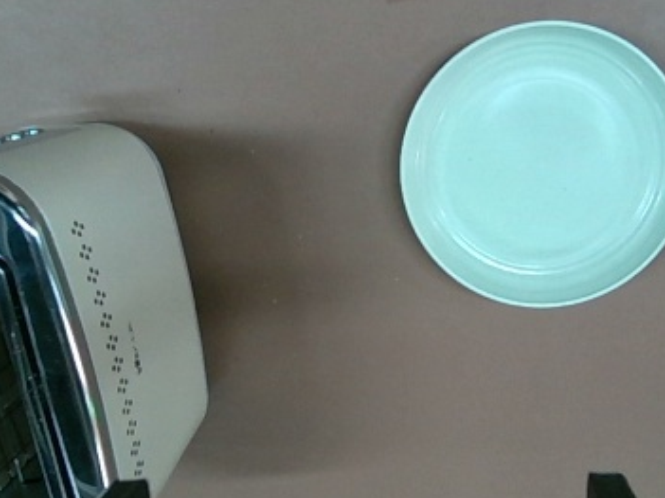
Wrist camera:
The actual distance between point column 82, row 298 and the toaster near column 122, row 302 is close to 0.04 meters.
Point column 203, row 133 lies at a distance from point column 503, row 324 of about 0.26 meters.
In camera coordinates, the toaster near column 122, row 302 has a depth of 0.44 meters.
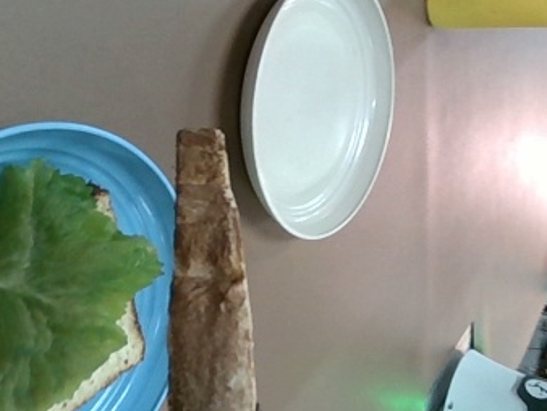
The actual distance between point column 216, row 96 and point column 15, row 177 is close to 0.18 meters.
Point column 449, row 80 lies at a distance from point column 148, row 329 of about 0.52 meters.
In camera coordinates, point column 15, row 177 has a depth of 0.25 meters.
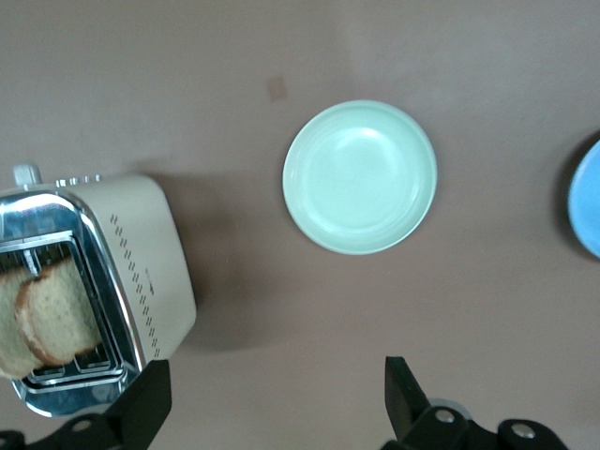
The actual distance between point column 499, row 249 and the bread near column 59, row 314 is close to 0.54 meters.
Point column 77, row 425 lies at a distance from point column 209, row 162 of about 0.43 meters.
In camera coordinates, the bread near column 59, row 314 has a depth of 0.36 meters.
